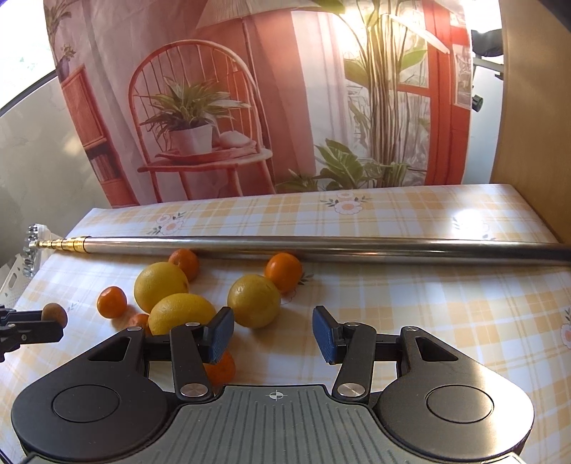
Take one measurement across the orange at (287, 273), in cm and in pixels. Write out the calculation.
True size ≈ 3.5 cm
Edge pixels: (271, 258), (297, 283)
Size in pixels = sqrt((297 - 271)^2 + (283 - 258)^2) = 36 px
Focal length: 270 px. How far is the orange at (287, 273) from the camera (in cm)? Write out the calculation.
Depth = focal length * true size / size in pixels = 270 * 3.5 / 36 = 26.2 cm
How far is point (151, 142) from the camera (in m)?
0.714
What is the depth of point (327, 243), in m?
0.266
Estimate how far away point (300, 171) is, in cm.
68.0
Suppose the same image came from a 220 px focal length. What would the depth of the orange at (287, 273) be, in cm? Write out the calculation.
Depth = focal length * true size / size in pixels = 220 * 3.5 / 36 = 21.4 cm
